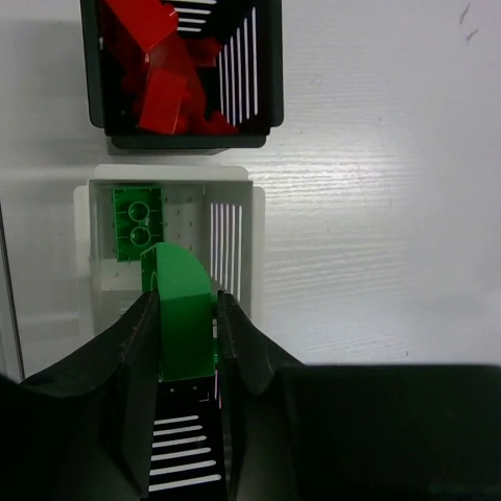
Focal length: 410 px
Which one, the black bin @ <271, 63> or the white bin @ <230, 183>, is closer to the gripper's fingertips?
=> the white bin
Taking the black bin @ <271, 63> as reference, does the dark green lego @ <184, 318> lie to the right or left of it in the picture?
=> left
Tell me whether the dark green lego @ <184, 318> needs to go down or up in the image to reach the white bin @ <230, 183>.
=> up
